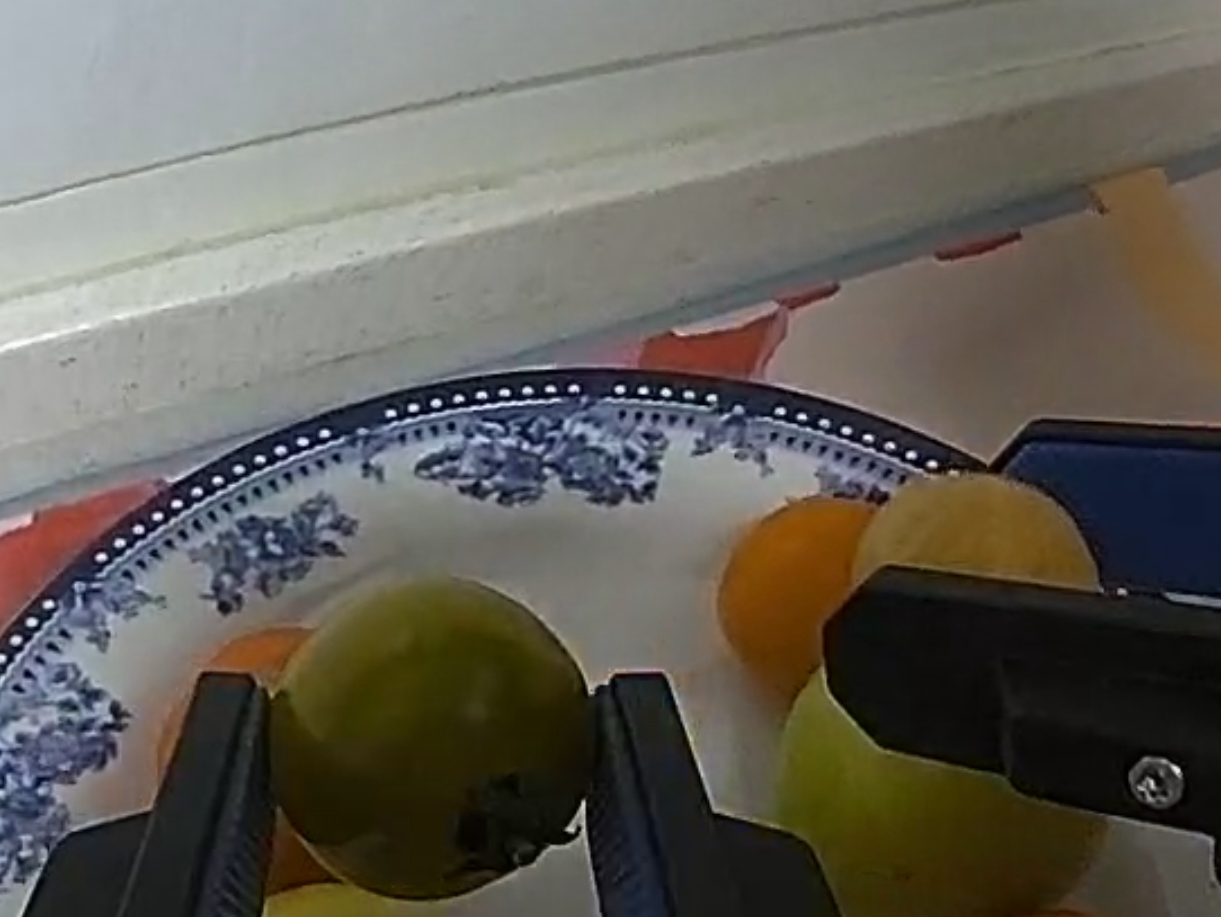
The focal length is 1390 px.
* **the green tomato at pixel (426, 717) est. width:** 26 millimeters
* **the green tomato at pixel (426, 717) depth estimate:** 105 millimeters
